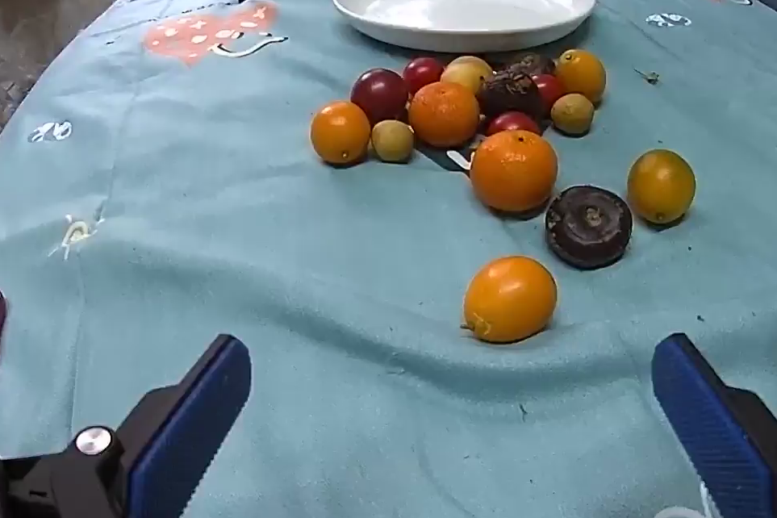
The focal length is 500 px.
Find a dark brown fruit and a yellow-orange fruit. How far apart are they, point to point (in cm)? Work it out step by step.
Dark brown fruit: pixel (589, 225), depth ~ 23.1 cm
Yellow-orange fruit: pixel (662, 186), depth ~ 23.7 cm
Gap across the image ~ 4.5 cm
Depth gap = 23.7 - 23.1 = 0.6 cm
Distance = sqrt(gap across the image**2 + depth gap**2) = sqrt(4.5**2 + 0.6**2) = 4.5 cm
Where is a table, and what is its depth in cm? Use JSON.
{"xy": [289, 491], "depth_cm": 14.5}
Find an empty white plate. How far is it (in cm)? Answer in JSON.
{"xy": [464, 1], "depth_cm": 50.0}
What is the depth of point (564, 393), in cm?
17.5
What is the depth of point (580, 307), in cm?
21.5
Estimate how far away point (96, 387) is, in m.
0.176
